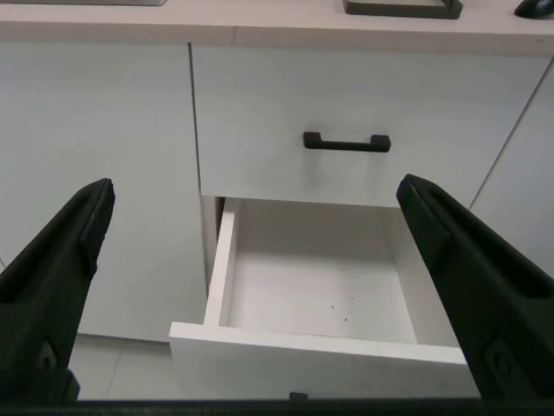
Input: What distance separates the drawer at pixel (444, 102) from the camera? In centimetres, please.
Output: 41.9 cm, roughly.
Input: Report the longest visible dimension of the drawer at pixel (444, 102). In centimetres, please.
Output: 36.2 cm, roughly.
